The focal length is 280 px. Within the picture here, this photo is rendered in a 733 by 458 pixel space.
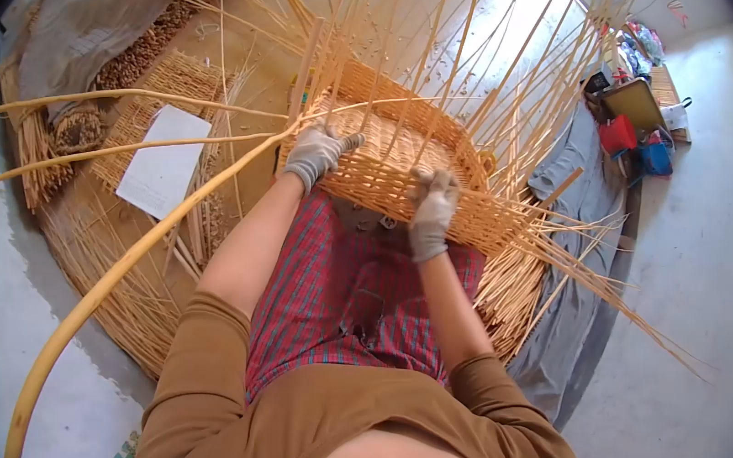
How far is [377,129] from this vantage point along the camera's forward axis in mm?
821

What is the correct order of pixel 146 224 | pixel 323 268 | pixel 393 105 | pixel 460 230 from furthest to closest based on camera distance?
pixel 393 105
pixel 146 224
pixel 460 230
pixel 323 268

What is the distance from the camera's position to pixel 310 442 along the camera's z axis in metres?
0.161

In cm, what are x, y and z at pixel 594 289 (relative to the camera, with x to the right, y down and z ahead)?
(59.7, 14.8, 54.2)

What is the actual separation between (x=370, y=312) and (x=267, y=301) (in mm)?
258

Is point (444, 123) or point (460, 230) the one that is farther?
point (444, 123)

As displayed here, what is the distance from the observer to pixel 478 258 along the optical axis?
0.590m

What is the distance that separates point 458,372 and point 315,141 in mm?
416

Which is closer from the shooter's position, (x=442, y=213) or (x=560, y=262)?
(x=442, y=213)

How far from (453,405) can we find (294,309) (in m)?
0.316

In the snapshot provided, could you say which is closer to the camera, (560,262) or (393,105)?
(560,262)

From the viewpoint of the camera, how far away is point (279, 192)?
0.360 metres

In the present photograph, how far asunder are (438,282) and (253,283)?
274 millimetres

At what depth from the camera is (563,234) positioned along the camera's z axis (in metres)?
1.045

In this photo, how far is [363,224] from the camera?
917mm

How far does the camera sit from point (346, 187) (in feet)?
1.752

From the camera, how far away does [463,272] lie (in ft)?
1.867

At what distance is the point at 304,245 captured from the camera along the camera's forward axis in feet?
1.591

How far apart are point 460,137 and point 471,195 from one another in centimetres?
50.4

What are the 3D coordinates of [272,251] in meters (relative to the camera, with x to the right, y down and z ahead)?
(-0.123, 0.029, 0.353)

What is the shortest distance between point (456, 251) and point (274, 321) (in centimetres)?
41.4

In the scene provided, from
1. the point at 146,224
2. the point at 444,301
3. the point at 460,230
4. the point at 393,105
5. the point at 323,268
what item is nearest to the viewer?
the point at 444,301

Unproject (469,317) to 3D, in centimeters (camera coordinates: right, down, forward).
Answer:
(16.6, 14.0, 41.4)
